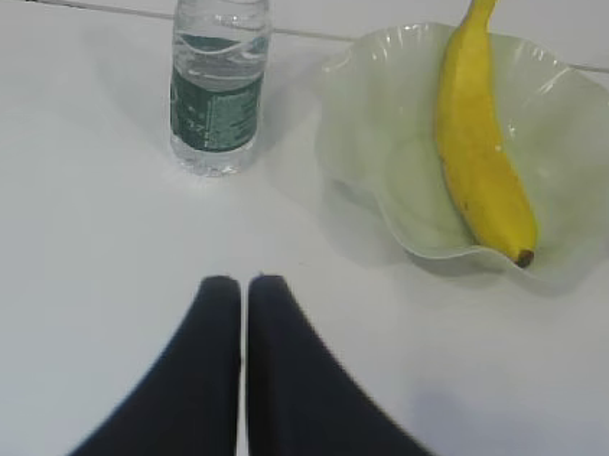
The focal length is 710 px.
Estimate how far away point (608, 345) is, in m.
0.408
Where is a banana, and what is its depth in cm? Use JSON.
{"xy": [484, 185], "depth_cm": 43.5}
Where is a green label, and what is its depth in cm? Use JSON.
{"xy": [215, 121], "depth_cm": 42.8}
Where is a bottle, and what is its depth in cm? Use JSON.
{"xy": [221, 33], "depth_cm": 39.2}
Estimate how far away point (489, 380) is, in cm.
38.8
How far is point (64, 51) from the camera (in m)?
0.550
